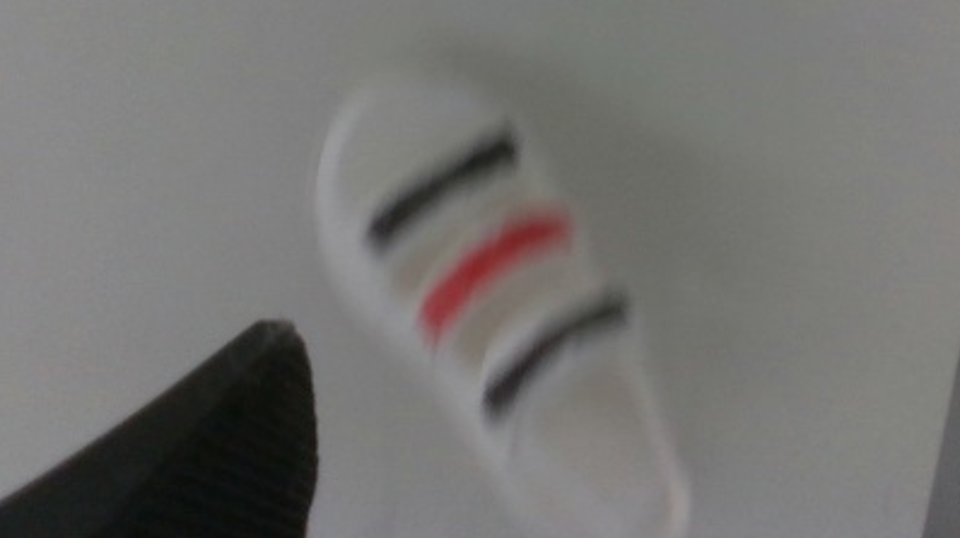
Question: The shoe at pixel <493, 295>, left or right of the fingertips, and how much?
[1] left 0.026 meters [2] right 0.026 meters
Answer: [1]

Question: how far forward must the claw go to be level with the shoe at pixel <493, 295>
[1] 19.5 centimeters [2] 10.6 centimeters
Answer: [2]

